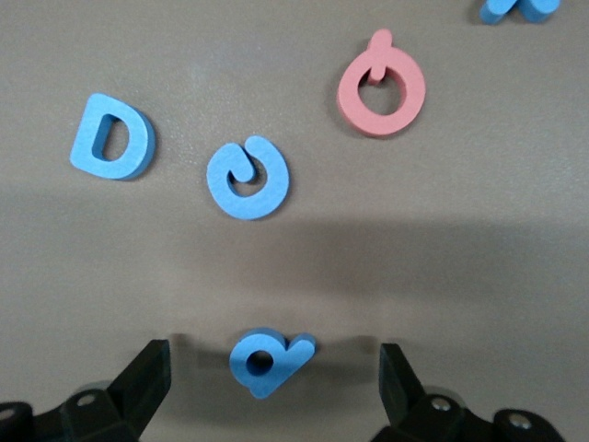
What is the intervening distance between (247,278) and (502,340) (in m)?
0.112

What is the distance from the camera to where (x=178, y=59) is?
14.3cm

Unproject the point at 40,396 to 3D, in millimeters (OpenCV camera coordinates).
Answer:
(-115, 77, 158)

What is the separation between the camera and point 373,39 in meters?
0.133

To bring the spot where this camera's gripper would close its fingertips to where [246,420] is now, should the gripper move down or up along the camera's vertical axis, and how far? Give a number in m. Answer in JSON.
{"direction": "down", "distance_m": 0.024}

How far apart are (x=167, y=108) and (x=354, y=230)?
92 mm

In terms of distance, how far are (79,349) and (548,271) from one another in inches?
8.01

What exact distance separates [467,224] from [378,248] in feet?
0.124

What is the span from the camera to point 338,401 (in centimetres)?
15.5

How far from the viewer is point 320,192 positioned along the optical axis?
0.147m

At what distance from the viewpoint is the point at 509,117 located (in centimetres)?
14.2

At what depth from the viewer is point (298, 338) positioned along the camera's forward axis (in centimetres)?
14.9

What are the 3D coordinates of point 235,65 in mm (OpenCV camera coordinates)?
(-25, -64, 143)

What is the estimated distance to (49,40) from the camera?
14.4 centimetres

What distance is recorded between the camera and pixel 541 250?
14.6cm

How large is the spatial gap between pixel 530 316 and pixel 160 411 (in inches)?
6.51

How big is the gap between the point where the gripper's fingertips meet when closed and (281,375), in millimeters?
17

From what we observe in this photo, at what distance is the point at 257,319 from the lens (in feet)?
0.500

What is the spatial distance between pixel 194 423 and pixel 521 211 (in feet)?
0.547

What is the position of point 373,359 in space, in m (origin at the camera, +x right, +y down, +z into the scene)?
(0.032, 0.058, 0.153)

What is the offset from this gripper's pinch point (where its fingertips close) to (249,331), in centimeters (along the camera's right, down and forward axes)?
(-1.0, -1.7, -1.2)

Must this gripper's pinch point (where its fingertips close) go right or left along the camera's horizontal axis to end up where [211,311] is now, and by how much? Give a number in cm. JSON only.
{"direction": "left", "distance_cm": 2.7}
